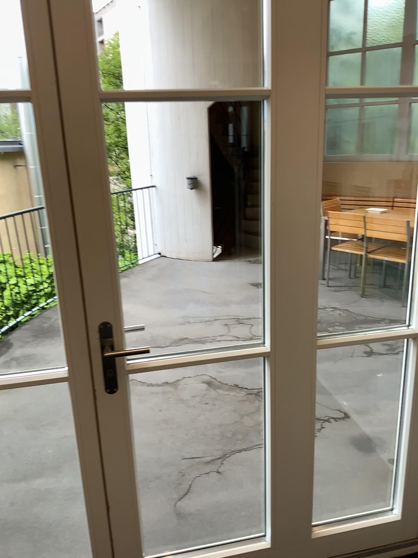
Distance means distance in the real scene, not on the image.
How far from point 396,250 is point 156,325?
8.07ft

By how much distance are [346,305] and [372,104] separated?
1.08 metres

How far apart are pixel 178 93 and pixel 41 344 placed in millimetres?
2786

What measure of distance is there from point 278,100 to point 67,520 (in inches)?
75.1

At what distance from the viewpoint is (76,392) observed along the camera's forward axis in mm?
1395

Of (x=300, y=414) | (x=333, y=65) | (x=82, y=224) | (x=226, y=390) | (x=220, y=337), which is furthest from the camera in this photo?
(x=220, y=337)

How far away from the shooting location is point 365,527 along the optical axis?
1.80 meters

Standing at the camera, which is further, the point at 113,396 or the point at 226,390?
the point at 226,390

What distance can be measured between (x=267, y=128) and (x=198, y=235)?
272 centimetres

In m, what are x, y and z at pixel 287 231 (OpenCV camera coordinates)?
(0.24, -0.13, 1.40)

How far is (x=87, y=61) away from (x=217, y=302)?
10.3 ft

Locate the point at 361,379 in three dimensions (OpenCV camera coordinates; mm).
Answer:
(825, 572, 2494)

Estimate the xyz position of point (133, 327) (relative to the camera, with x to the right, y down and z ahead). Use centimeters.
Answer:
(-66, 47, 407)

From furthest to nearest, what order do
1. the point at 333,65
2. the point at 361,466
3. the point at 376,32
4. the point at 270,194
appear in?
the point at 333,65, the point at 361,466, the point at 376,32, the point at 270,194

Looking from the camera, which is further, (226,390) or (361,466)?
(226,390)

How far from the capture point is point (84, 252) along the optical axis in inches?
50.4

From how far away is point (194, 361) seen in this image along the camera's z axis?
4.61ft

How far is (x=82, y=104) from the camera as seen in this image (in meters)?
1.19

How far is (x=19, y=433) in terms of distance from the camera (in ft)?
8.65

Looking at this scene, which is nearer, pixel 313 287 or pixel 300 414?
pixel 313 287

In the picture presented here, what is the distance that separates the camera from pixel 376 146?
219 centimetres

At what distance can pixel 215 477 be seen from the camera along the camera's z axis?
2.27 metres

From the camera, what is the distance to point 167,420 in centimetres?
274
